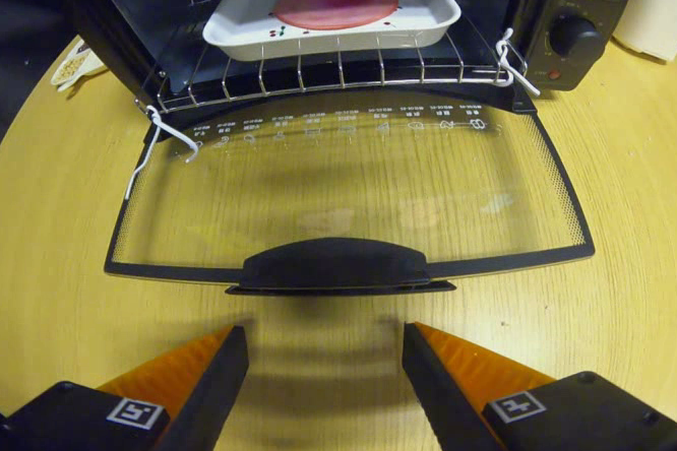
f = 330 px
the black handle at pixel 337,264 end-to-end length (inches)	3.6
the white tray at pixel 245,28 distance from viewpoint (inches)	7.3
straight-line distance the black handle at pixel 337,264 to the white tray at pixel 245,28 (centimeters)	17.5
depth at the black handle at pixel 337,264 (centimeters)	15.8
